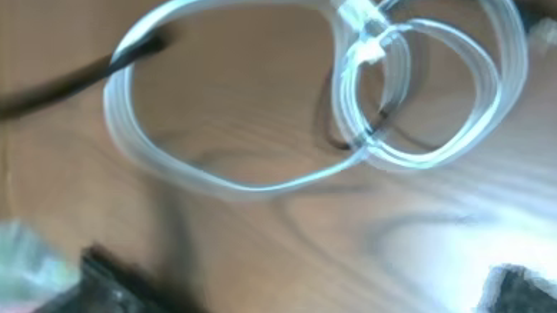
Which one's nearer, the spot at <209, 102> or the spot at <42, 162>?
spot at <209, 102>
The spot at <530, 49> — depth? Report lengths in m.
0.248
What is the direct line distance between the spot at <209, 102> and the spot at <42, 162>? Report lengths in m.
0.458
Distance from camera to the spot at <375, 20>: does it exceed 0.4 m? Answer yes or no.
No
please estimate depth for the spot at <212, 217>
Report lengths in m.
0.465
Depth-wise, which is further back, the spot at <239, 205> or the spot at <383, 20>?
spot at <239, 205>
